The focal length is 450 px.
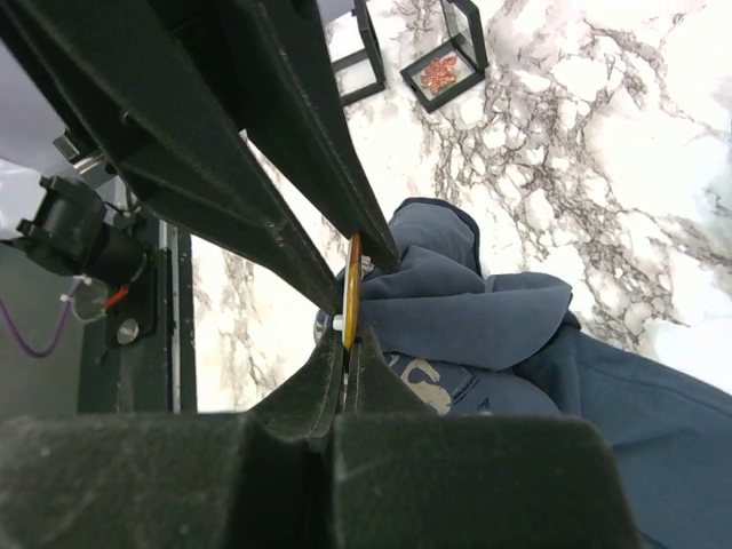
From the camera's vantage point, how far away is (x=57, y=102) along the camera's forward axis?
0.124m

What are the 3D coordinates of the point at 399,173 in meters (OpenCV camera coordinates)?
(0.031, -0.105, 0.457)

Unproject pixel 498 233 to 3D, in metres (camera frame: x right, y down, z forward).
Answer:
(0.113, -0.038, 0.392)

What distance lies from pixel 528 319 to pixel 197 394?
36.1cm

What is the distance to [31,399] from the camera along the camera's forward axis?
0.534 meters

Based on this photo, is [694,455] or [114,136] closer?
[114,136]

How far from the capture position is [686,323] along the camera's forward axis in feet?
1.027

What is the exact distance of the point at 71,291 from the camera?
574 mm

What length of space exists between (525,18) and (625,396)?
0.394 meters

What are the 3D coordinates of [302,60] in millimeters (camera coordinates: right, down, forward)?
(-17, -55, 114)

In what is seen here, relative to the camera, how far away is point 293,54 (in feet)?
0.369

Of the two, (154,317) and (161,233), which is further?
(161,233)

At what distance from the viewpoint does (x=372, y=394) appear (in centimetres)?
8.9

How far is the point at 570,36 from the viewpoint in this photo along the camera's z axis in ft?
1.452

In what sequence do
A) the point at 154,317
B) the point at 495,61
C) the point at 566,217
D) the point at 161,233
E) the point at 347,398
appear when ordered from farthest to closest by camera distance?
the point at 161,233 > the point at 154,317 > the point at 495,61 > the point at 566,217 > the point at 347,398

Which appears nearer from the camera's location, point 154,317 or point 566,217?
point 566,217

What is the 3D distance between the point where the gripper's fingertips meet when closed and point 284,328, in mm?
301

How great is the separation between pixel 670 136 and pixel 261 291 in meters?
0.397

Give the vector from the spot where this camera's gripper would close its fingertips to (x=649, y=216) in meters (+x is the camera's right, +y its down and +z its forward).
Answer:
(0.226, -0.067, 0.201)

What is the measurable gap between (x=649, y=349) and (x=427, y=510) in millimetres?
348

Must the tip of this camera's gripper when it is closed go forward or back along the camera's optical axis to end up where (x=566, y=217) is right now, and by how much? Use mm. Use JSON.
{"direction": "forward", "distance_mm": 226}

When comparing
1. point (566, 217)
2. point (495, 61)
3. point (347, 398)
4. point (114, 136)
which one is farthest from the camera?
point (495, 61)

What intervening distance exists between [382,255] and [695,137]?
35.5 cm

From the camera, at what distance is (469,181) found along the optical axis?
42.3 cm

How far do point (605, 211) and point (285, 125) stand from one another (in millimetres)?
321

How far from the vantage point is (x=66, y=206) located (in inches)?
17.15

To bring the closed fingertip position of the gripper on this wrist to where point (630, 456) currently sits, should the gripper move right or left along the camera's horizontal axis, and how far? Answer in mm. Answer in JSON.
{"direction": "right", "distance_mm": 176}
